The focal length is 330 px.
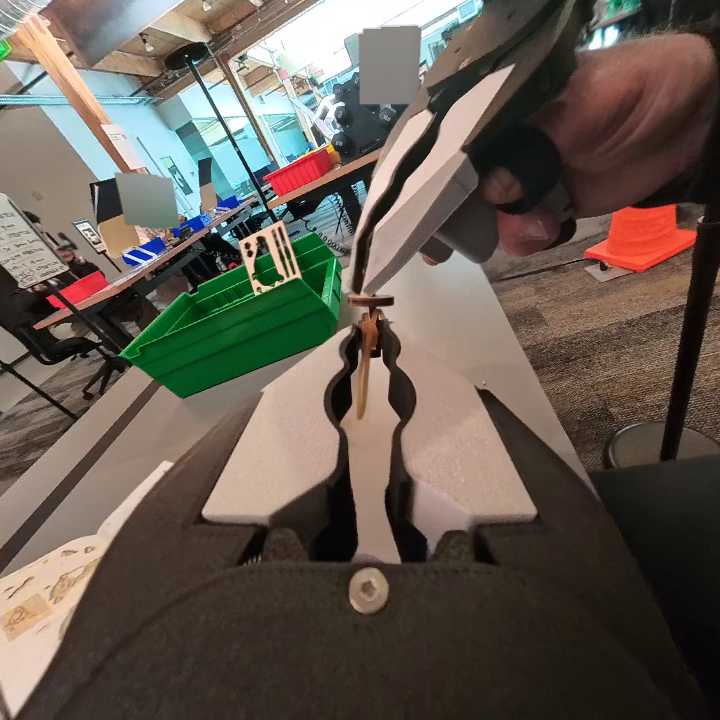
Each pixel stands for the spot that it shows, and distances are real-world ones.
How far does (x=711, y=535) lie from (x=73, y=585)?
0.434m

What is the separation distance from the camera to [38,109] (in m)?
4.922

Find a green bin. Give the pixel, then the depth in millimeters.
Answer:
[242,325], 436 millimeters

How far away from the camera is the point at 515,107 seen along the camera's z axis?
118 millimetres

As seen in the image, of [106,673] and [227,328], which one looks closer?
[106,673]

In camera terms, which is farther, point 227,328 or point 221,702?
point 227,328

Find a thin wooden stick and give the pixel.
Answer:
(363, 378)

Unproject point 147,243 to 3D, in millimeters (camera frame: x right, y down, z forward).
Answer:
(-1642, -900, 2629)

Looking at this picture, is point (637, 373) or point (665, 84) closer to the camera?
point (665, 84)

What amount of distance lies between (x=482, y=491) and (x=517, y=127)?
14.9cm

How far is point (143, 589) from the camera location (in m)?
0.054

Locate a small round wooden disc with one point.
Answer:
(371, 301)

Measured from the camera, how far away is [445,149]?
0.129 meters

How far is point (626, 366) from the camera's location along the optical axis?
3.325ft

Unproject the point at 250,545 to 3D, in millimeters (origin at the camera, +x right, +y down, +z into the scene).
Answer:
(-19, 33, 60)

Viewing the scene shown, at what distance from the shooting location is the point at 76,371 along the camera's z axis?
3.985 metres

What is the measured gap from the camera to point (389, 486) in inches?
9.58

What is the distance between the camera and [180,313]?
1.966 ft

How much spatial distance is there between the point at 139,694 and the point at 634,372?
1.280 m

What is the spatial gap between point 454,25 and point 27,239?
20.262ft
